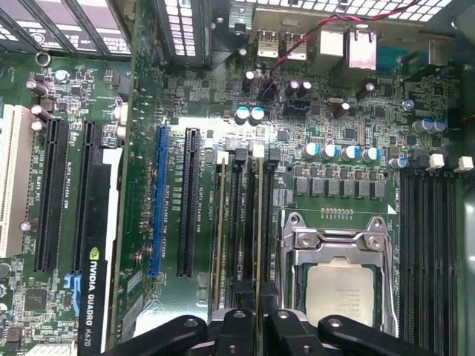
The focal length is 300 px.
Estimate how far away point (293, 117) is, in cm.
19.5
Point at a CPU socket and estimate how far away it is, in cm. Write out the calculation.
Location: (343, 285)
Endpoints: (279, 270), (392, 276)
Size in pixels = √((392 - 279)² + (276 - 270)²) = 113 px
Actual size ≈ 7.4 cm
Distance = focal length × actual size / size in pixels = 300 × 7.4 / 113 = 19.6 cm
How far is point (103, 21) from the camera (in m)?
0.149
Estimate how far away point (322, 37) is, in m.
0.171
